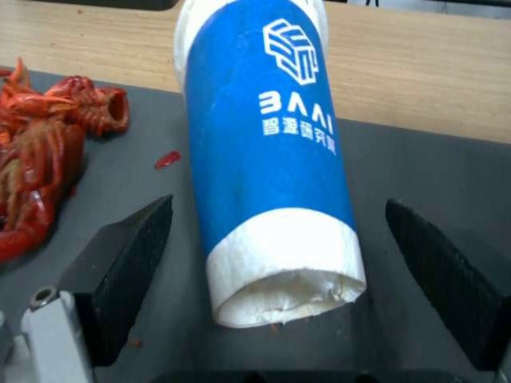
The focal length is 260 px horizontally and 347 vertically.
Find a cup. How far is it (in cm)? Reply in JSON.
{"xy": [271, 176], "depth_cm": 9.2}
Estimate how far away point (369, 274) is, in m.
0.132
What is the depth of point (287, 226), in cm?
8.6
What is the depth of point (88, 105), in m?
0.172
